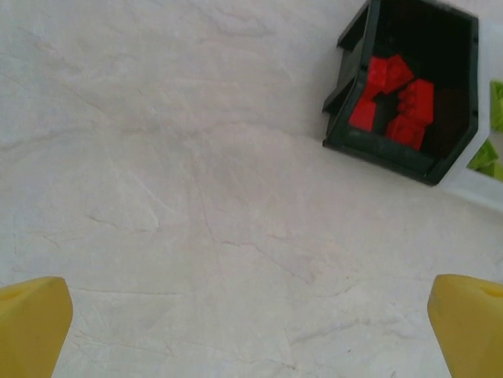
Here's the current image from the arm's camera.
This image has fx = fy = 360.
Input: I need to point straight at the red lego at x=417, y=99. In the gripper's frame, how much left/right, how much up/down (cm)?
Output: 17.8 cm to the right; 3.4 cm down
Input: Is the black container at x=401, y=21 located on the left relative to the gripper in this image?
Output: no
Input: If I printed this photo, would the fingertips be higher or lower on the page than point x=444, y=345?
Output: higher
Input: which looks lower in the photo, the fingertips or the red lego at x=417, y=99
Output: the fingertips
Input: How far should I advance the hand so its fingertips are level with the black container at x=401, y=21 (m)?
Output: 0.347 m
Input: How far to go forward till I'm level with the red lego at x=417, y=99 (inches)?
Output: 11.5 in
